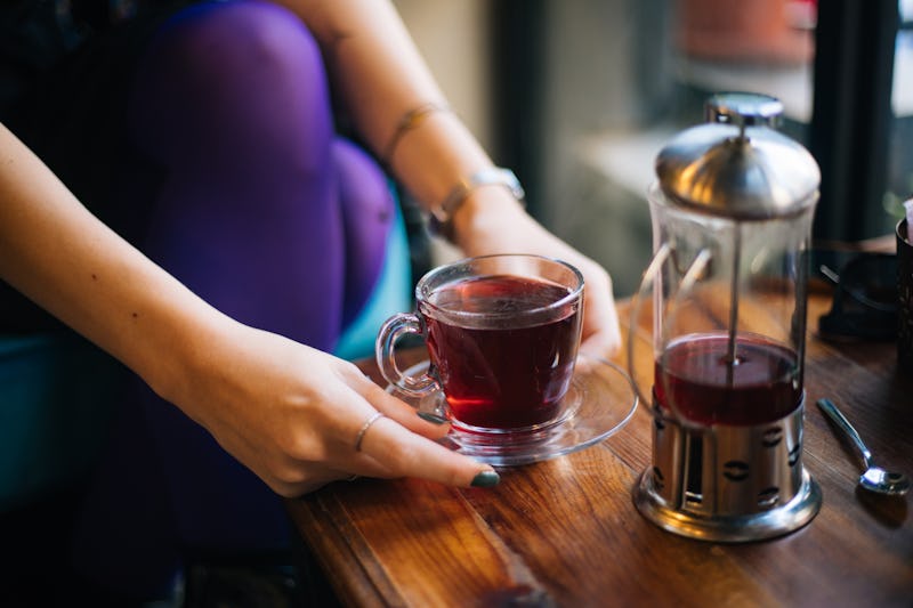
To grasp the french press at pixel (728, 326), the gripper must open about 8.2 cm.
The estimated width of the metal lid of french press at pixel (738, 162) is 7.2 cm.
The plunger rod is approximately 0.4 cm in width.
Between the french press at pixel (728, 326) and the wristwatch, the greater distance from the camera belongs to the wristwatch.
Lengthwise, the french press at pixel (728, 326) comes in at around 21.3 cm.
